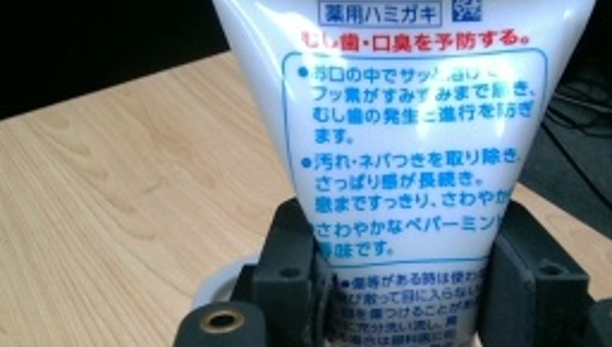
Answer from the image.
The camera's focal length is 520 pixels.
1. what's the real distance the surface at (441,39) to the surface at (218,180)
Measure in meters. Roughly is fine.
0.34
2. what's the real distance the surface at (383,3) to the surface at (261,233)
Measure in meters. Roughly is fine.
0.29
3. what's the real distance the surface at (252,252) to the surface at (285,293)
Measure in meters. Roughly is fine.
0.28
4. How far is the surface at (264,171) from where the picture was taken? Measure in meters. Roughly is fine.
0.41
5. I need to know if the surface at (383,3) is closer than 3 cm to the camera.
Nope
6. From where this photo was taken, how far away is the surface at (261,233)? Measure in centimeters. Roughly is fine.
36
